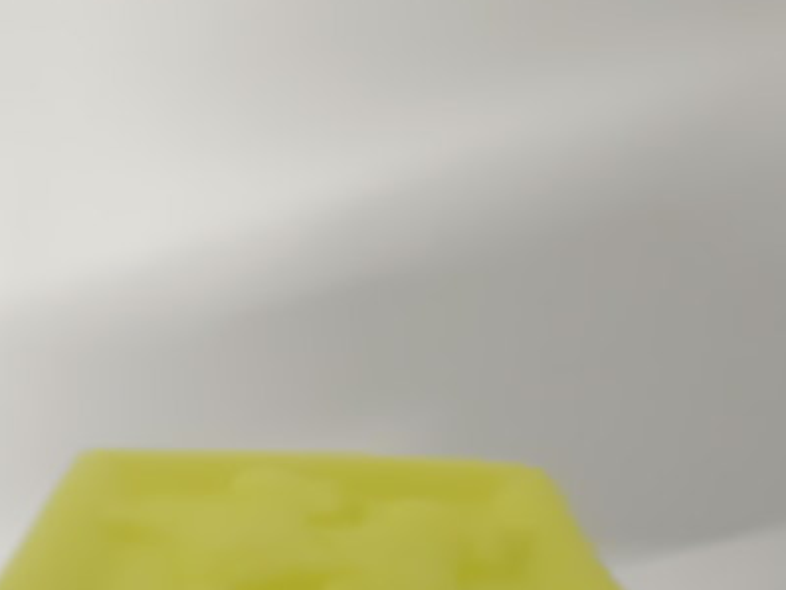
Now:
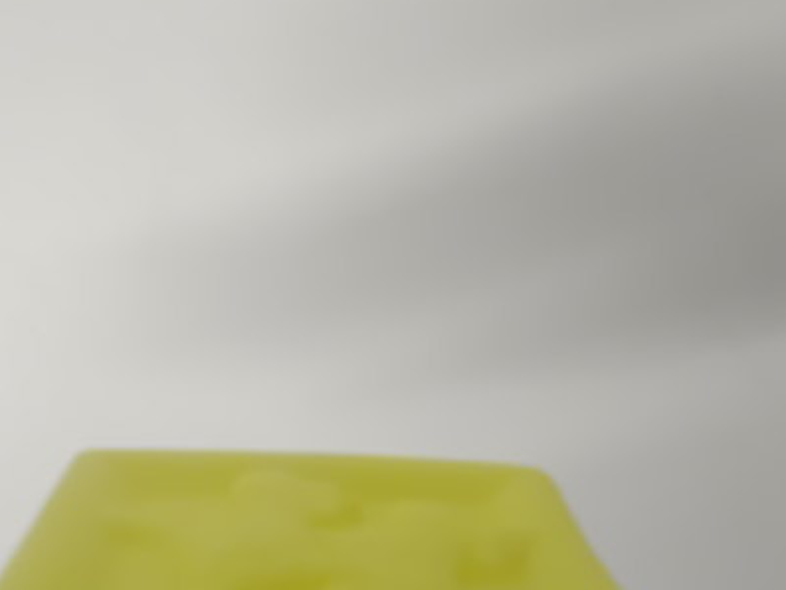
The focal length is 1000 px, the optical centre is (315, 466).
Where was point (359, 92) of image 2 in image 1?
[381, 35]
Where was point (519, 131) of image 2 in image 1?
[668, 105]
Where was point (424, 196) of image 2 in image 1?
[495, 222]
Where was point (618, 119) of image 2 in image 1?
out of view
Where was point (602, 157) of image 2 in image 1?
out of view
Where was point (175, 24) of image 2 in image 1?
out of view
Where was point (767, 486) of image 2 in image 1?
out of view
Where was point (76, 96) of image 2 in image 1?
out of view
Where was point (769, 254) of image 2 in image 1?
out of view
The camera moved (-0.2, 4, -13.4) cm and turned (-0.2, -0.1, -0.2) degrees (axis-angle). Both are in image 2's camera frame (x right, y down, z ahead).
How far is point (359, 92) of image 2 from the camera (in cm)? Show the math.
Match in image 1: (381, 35)
Lens distortion: small
Without the rotation = (381, 35) rotated by (0.2, 0.1, 0.2) degrees = (384, 31)
Disparity in y = 31 - 92 = -61 px
Pixels from centre = 31 - 466 = -435 px
Depth = (focal length * move down - pixels from centre * move ahead) / disparity = (1000 * 4 - (-435) * (-13.4)) / (-61) = (4000 - 5829) / (-61) = -1829 / (-61) = 30.0 cm
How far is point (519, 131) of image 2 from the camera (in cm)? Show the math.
Match in image 1: (668, 105)
Lens distortion: small
Without the rotation = (668, 105) rotated by (0.2, 0.1, 0.2) degrees = (672, 102)
Disparity in x = 672 - 519 = 153 px
Pixels from centre = 672 - 315 = 357 px
Depth = (focal length * move right - pixels from centre * move ahead) / disparity = (1000 * (-0.2) - 357 * (-13.4)) / 153 = (-200 - (-4783.8)) / 153 = 4583.8 / 153 = 30.0 cm
